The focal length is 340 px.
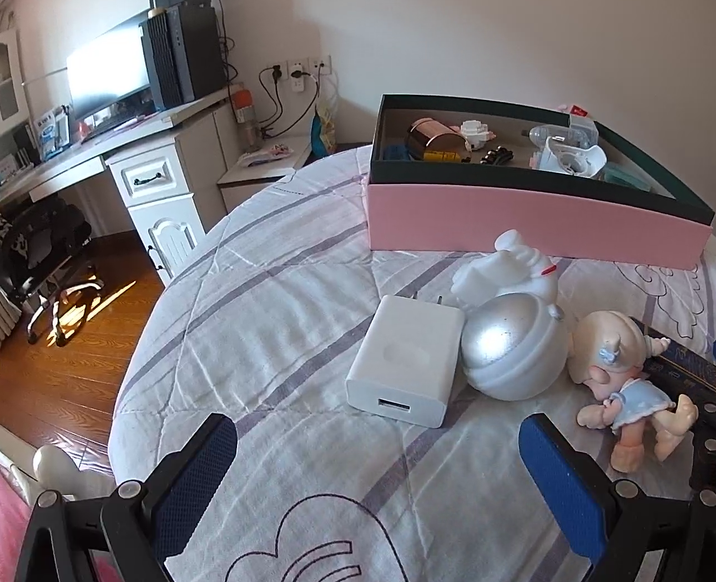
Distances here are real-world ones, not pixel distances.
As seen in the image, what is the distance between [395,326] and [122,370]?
1301 mm

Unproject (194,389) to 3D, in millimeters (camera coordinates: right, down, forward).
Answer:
(-77, 44, 142)

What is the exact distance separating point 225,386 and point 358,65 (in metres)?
1.32

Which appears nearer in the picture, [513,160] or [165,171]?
[513,160]

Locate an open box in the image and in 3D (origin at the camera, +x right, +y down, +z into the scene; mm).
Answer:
(539, 219), at (111, -46, 187)

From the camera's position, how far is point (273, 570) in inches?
3.31

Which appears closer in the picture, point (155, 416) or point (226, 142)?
point (155, 416)

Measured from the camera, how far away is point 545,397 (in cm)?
12.7

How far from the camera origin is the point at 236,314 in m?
0.18

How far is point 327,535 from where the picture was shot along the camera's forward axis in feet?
0.31

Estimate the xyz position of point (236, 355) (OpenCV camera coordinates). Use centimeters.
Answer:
(-5.9, 3.0, 15.5)

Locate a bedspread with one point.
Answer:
(283, 341)

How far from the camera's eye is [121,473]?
11.3cm

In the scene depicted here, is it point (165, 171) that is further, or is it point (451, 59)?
point (451, 59)

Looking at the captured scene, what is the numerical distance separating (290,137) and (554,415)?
137.0 cm

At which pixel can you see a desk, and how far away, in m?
(106, 144), 0.792 m

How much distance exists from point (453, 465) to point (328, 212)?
19.4 centimetres

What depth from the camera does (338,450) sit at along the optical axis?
4.67 inches

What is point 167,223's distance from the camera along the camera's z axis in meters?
1.00

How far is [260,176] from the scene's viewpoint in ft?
3.44
